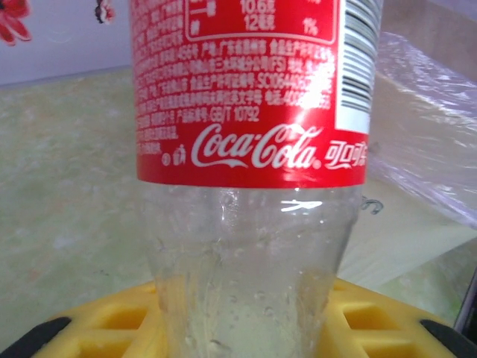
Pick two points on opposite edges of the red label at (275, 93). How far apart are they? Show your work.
True span ≈ 5.3 cm
Edge pixels: (136, 93), (358, 93)
Span in the image = 358 − 136 = 222 px
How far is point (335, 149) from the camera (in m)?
0.064
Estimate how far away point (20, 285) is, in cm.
29.9
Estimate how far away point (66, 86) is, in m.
0.515
